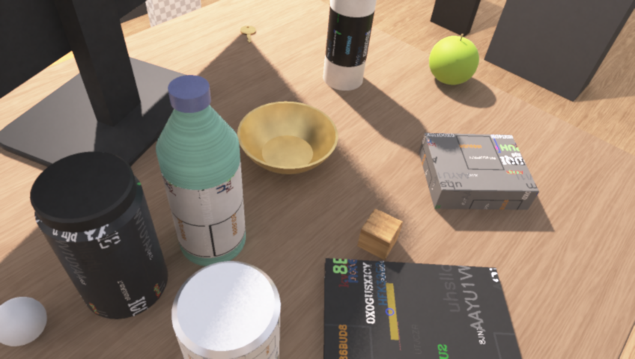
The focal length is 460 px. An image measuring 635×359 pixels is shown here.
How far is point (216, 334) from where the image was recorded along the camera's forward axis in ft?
0.997

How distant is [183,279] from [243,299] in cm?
15.3

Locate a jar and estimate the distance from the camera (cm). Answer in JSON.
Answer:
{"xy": [101, 232], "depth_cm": 33.1}

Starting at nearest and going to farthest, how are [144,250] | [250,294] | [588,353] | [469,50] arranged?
[250,294] < [144,250] < [588,353] < [469,50]

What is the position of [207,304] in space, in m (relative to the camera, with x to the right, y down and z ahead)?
(-0.075, 0.086, 0.318)

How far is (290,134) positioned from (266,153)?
0.154 ft

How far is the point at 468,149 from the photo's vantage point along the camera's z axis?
56.1 centimetres

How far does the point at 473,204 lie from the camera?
533 mm

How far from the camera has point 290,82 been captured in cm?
68.3

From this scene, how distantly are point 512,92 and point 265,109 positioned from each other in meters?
1.940

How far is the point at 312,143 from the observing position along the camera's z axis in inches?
23.14

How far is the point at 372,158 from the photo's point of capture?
58.7 centimetres

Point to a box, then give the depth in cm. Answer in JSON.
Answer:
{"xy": [476, 172], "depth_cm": 53.4}

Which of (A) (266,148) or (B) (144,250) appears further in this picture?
(A) (266,148)

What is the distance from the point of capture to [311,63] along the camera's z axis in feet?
2.368

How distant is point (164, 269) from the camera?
0.430 m

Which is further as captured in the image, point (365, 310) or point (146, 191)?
point (146, 191)

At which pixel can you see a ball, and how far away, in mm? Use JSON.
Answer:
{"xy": [21, 321], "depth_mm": 377}

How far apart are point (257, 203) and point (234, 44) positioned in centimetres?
33.4

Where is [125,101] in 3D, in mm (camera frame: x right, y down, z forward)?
(-241, -98, 583)

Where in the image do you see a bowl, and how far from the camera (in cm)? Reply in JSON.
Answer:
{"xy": [287, 137], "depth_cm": 59.6}
